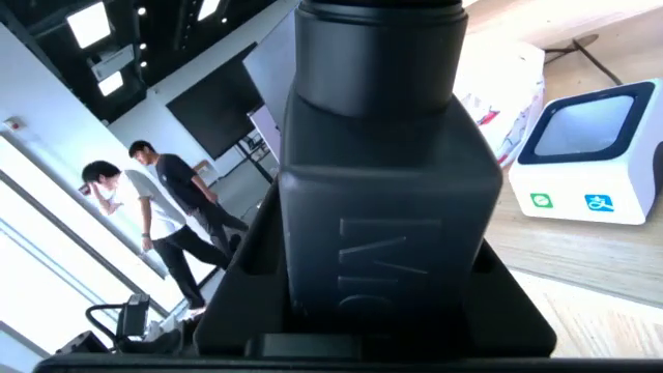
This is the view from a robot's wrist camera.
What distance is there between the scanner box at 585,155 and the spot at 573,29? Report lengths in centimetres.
47.5 cm or so.
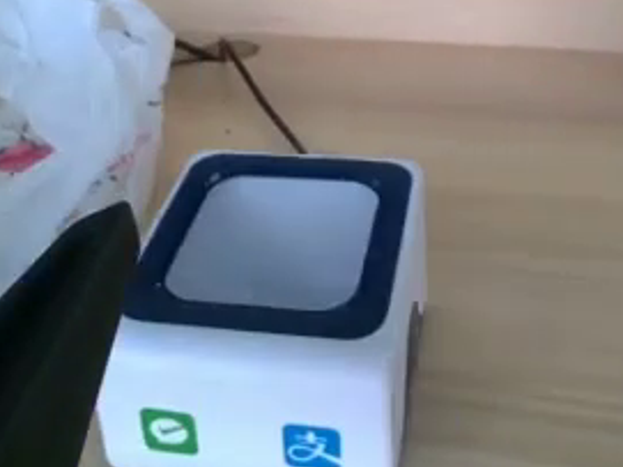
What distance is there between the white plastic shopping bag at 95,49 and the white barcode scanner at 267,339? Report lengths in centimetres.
29.6 cm or so.
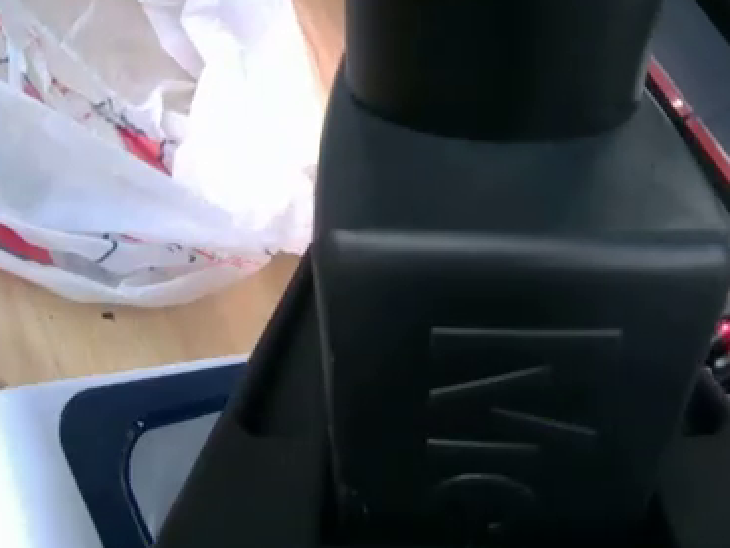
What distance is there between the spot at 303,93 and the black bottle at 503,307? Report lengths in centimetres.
40.3 cm or so.
